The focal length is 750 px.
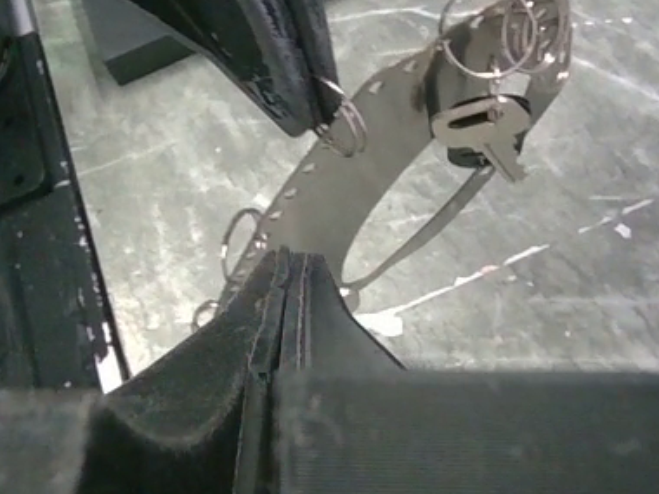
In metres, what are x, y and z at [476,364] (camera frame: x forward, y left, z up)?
(0.363, -0.069, -0.055)

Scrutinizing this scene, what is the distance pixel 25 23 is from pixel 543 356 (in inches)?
14.60

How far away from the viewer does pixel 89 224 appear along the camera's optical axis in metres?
0.41

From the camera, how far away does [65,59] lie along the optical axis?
45.6 centimetres

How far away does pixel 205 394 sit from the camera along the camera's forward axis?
8.0cm

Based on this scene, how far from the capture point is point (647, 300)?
0.36m

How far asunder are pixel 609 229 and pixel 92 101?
0.983 ft

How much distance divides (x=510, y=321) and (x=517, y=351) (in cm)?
1.4

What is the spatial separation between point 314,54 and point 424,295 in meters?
0.23

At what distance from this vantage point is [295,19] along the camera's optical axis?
15.7 centimetres

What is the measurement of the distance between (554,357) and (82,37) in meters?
0.33

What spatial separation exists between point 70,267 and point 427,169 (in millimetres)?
198

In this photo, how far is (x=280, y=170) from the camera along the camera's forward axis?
0.41 meters

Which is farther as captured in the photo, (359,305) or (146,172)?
(146,172)

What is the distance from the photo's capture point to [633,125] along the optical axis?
392mm

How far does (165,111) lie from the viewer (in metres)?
0.43

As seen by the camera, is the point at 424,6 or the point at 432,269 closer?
the point at 432,269

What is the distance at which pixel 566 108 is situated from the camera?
400mm

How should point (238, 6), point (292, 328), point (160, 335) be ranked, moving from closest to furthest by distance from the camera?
1. point (292, 328)
2. point (238, 6)
3. point (160, 335)

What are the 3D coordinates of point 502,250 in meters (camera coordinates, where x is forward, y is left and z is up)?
(0.378, -0.086, -0.001)

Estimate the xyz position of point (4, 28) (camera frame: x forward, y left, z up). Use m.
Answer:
(0.456, 0.203, 0.136)

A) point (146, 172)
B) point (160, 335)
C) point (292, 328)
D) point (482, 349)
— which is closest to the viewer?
point (292, 328)
